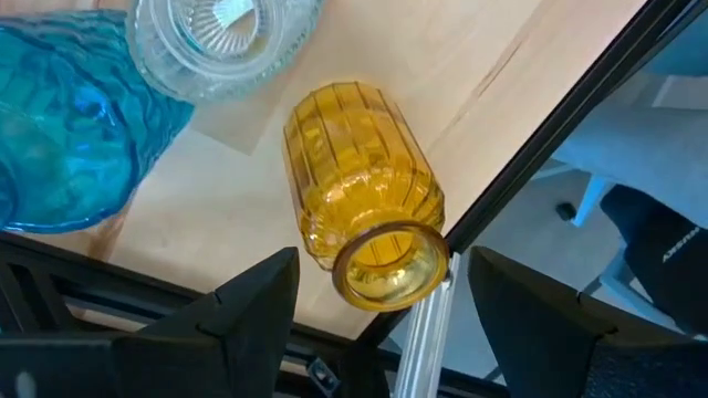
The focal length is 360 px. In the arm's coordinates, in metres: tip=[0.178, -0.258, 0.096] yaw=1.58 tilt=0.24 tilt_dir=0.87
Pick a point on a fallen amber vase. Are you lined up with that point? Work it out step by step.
Fallen amber vase: pixel (360, 205)
Spot straight below the gripper: (383, 250)
Gap right in the image ≈ -0.007 m
Gap up in the image ≈ 0.014 m
Image right, in the arm's axes = (cos(yaw), sin(yaw)) = (cos(1.58), sin(1.58)) = (-0.009, 1.000)
Image up, in the arm's axes = (-sin(yaw), cos(yaw)) = (-1.000, -0.009)
Move = gap right × image right + gap up × image up = -0.007 × (-0.009, 1.000) + 0.014 × (-1.000, -0.009) = (-0.014, -0.007) m
New position = tip + move = (0.178, -0.258) + (-0.014, -0.007) = (0.164, -0.265) m
Distance to move = √((-0.014)² + (-0.007)²) = 0.016 m
Lined up (within 0.02 m)? 0.016 < 0.02, so yes
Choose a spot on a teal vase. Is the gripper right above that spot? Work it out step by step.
Teal vase: pixel (61, 132)
Spot straight below the gripper: (383, 250)
Gap right in the image ≈ -0.088 m
Gap up in the image ≈ 0.040 m
Image right, in the arm's axes = (cos(yaw), sin(yaw)) = (cos(1.58), sin(1.58)) = (-0.009, 1.000)
Image up, in the arm's axes = (-sin(yaw), cos(yaw)) = (-1.000, -0.009)
Move = gap right × image right + gap up × image up = -0.088 × (-0.009, 1.000) + 0.040 × (-1.000, -0.009) = (-0.039, -0.088) m
New position = tip + move = (0.178, -0.258) + (-0.039, -0.088) = (0.139, -0.346) m
Distance to move = √((-0.039)² + (-0.088)²) = 0.096 m
Lined up (within 0.02 m)? 0.096 ≥ 0.02, so no
